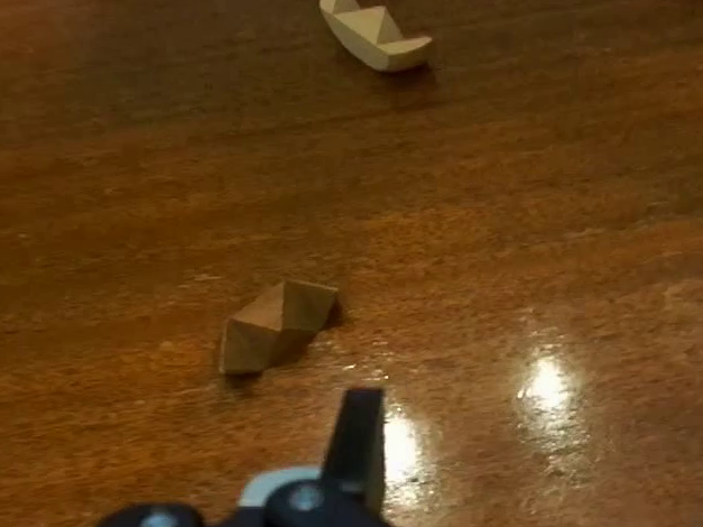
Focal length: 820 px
At its longest, the small brown block located at (279, 327) measures roughly 6 cm.
In this image, the depth of the small brown block located at (279, 327) is roughly 37 cm.
The physical width of the small brown block located at (279, 327) comes out to 3 cm.
The range from the camera to the paler block located at (375, 30) is 44 cm.
